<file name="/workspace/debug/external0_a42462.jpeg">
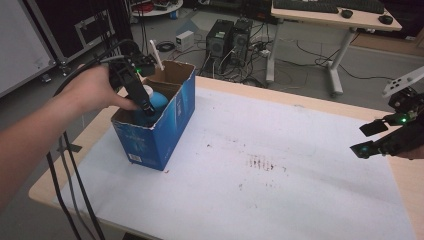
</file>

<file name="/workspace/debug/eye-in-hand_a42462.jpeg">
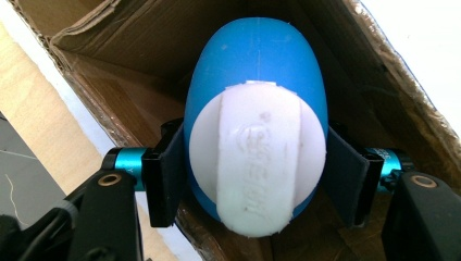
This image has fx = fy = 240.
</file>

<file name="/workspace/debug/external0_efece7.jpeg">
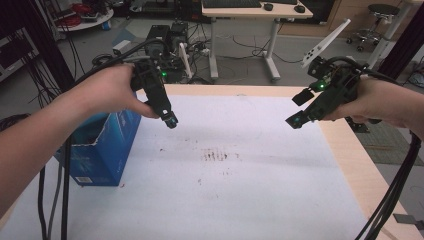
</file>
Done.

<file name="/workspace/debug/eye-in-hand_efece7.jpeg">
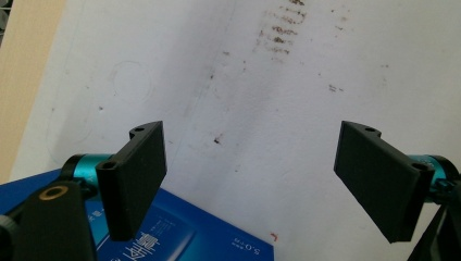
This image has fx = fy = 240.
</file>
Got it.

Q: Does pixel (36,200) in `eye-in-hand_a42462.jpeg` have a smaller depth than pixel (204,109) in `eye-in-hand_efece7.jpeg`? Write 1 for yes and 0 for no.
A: 0
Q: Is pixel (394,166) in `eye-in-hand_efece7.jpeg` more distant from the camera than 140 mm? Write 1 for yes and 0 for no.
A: 0
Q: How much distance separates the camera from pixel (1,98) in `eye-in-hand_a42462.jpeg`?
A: ~286 mm
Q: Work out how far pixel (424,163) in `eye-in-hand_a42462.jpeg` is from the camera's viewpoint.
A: ~85 mm
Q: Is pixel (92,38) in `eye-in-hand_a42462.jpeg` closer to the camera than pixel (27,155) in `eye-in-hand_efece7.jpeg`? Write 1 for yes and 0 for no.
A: 1
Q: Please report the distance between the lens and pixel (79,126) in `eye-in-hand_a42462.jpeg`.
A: ~278 mm
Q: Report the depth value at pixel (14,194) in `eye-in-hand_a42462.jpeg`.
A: ~1042 mm
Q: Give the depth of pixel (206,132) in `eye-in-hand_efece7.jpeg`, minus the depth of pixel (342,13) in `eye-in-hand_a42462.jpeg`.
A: 200 mm
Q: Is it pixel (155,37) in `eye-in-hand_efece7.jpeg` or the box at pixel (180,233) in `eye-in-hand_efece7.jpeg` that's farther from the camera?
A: pixel (155,37) in `eye-in-hand_efece7.jpeg`
